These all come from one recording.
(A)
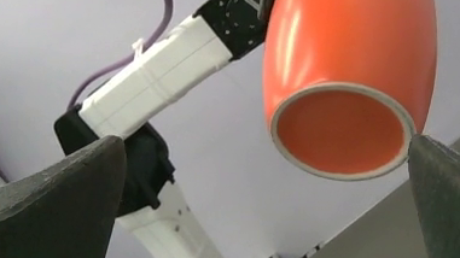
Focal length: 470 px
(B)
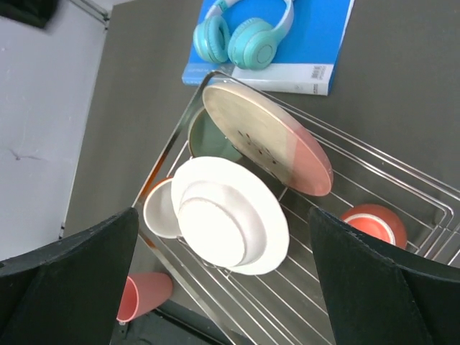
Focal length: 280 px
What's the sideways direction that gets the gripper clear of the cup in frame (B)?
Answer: right
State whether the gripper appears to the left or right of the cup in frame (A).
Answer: left
